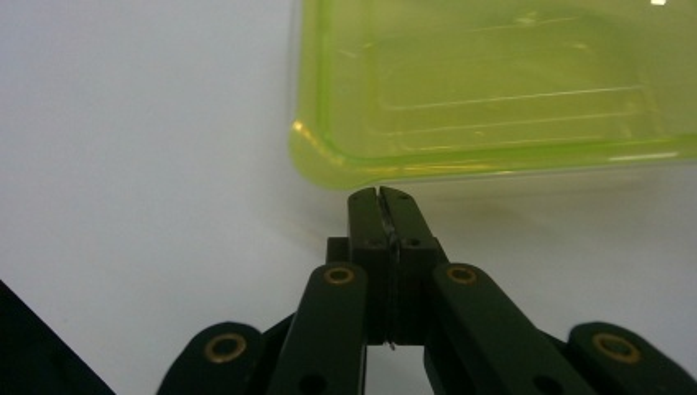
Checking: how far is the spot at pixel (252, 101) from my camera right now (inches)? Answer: around 7.1 in
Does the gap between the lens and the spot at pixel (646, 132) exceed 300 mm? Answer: no
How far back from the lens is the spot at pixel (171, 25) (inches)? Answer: around 8.2 in
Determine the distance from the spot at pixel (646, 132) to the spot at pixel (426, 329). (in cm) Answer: around 14.2 cm
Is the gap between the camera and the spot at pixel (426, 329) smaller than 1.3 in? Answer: no
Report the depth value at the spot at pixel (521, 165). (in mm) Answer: around 148 mm
